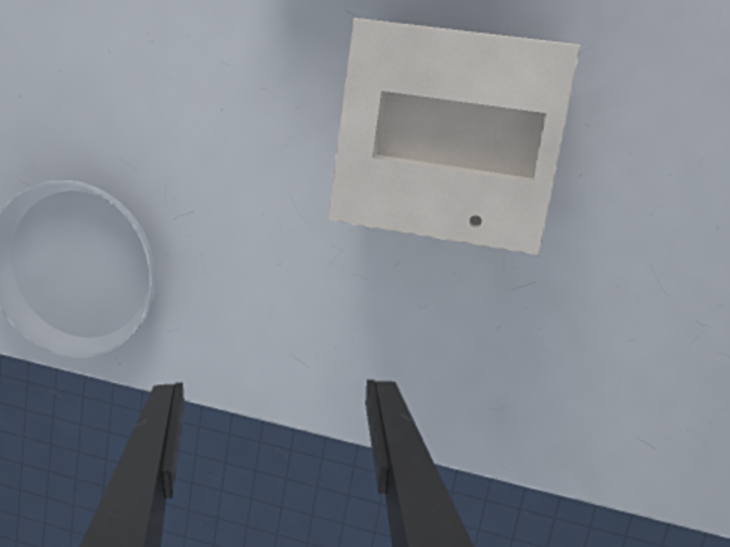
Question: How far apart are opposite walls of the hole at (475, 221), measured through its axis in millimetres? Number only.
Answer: 5

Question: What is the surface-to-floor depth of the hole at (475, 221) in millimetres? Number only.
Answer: 5

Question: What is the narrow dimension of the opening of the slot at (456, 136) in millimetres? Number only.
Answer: 26

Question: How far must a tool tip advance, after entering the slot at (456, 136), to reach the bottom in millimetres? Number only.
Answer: 12

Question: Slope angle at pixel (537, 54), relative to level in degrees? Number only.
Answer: 0

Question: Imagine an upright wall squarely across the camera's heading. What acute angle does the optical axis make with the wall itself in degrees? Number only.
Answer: 17

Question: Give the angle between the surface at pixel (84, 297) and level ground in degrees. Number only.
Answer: 0

